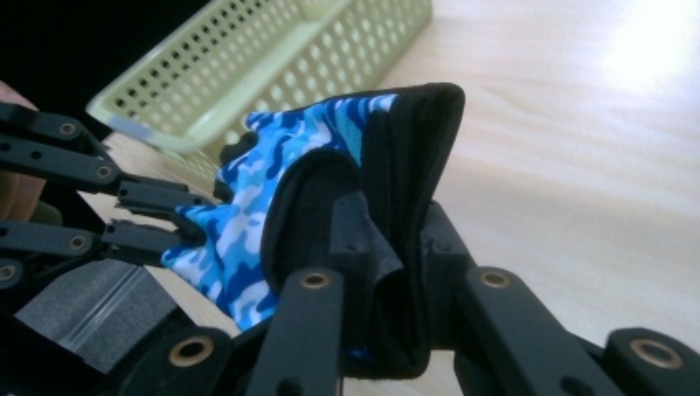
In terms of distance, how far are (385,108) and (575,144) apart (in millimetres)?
184

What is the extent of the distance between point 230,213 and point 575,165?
0.653ft

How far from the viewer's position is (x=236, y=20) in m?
0.413

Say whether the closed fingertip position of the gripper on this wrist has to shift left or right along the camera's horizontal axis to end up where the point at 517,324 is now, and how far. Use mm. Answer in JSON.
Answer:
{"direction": "right", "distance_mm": 18}

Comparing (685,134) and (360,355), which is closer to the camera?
(360,355)

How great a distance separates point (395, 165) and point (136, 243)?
0.106m

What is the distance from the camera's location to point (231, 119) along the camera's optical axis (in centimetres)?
22.2

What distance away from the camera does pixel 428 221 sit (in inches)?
3.44

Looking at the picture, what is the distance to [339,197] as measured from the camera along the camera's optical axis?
0.098 metres

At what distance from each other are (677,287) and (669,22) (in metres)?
0.200

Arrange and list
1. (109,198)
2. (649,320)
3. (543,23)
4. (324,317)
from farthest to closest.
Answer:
(109,198) > (543,23) > (649,320) > (324,317)

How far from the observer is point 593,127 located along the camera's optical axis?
8.68 inches

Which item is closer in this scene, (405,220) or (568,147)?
(405,220)

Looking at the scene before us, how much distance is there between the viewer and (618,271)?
0.555ft

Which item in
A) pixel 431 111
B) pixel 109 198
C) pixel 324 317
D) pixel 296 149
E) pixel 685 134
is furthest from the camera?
pixel 109 198

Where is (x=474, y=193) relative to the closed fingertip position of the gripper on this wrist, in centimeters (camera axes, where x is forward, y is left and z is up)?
(11.2, -6.9, 0.9)

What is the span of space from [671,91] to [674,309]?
0.458 feet

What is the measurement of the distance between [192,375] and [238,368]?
11mm

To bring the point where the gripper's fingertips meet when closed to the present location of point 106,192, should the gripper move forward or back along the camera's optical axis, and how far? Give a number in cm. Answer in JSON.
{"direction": "forward", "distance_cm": 3.6}

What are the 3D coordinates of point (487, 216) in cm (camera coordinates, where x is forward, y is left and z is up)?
(21.1, -8.2, -1.1)

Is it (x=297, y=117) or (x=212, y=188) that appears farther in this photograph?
(x=212, y=188)

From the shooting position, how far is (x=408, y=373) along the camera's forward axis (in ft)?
0.258

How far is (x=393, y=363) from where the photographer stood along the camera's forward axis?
78 mm

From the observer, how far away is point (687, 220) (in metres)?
0.171

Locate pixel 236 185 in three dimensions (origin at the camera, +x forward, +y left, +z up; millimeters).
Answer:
(115, 36, 4)

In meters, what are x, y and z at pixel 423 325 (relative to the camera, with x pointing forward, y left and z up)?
(0.076, -0.016, -0.027)

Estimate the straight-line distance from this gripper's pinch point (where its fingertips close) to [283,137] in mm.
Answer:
42
